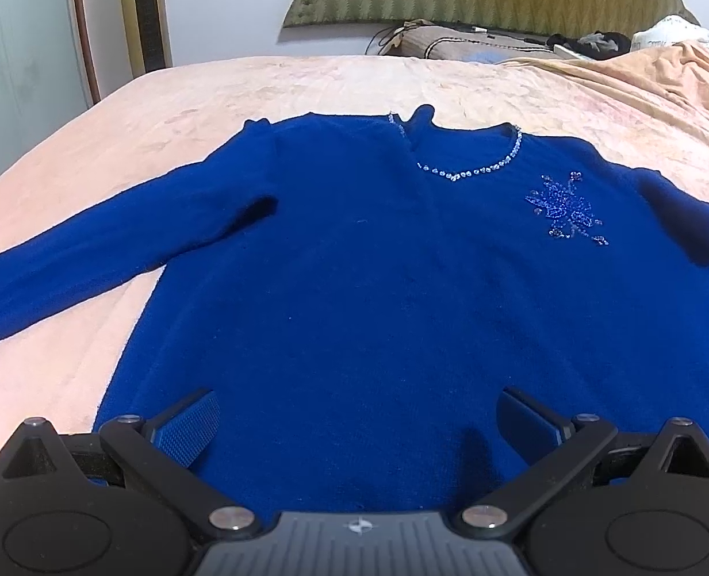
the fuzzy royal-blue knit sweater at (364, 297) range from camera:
23 cm
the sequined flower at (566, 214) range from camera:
30 cm
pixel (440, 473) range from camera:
15 cm
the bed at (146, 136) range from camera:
41 cm
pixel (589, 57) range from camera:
101 cm
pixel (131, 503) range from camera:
6 cm
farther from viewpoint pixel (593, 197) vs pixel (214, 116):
pixel (214, 116)
